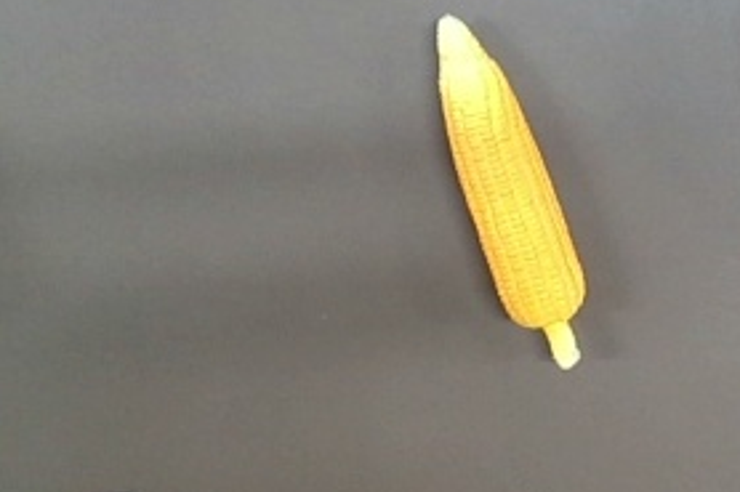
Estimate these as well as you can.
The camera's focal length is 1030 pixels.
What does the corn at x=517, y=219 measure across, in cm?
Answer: Close to 4.6 cm.
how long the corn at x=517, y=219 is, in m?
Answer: Estimated 0.213 m.
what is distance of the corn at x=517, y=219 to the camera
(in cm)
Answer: 56.8 cm, roughly.
